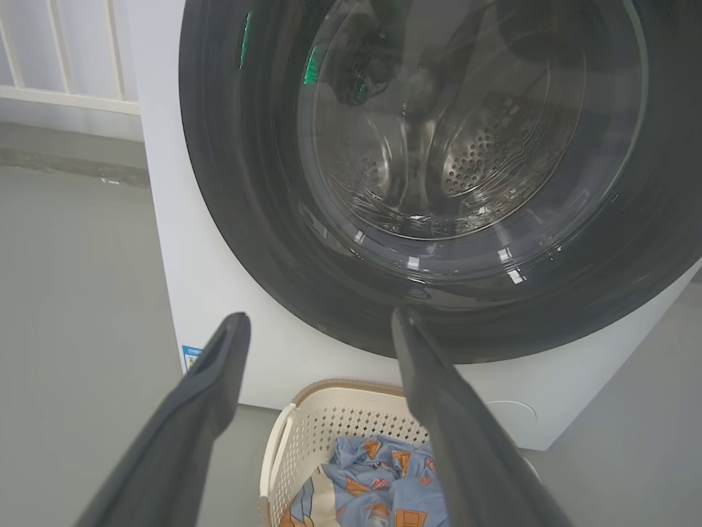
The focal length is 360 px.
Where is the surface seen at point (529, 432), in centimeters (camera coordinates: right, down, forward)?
(26.6, 25.2, 55.3)

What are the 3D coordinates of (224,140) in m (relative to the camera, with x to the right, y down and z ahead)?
(-0.110, -0.107, 0.305)

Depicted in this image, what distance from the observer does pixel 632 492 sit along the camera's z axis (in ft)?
1.855

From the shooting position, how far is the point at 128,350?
632 millimetres

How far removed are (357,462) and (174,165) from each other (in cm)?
44.0

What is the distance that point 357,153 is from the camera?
365 millimetres

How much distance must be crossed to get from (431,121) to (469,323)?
214mm

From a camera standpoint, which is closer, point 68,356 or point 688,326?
point 68,356

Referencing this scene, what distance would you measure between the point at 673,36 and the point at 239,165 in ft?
1.136

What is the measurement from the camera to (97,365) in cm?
59.6

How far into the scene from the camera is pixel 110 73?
97.9 centimetres

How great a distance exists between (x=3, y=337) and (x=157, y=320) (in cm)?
26.6

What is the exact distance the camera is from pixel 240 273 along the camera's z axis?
415mm

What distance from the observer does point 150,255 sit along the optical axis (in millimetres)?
870

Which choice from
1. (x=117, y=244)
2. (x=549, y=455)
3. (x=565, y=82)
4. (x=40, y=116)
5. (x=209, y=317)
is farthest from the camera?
(x=40, y=116)

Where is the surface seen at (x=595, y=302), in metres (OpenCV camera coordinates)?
(0.239, 0.038, 0.363)

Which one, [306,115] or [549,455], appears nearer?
[306,115]

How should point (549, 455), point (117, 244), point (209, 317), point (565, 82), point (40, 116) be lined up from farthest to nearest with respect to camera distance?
point (40, 116) > point (117, 244) > point (549, 455) > point (209, 317) > point (565, 82)

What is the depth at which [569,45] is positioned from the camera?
11.27 inches

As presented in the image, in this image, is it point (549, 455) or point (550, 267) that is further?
point (549, 455)

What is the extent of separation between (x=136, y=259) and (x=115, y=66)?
57.9 centimetres

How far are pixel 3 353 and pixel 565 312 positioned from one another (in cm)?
85.4

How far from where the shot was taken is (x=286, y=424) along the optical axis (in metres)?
0.429
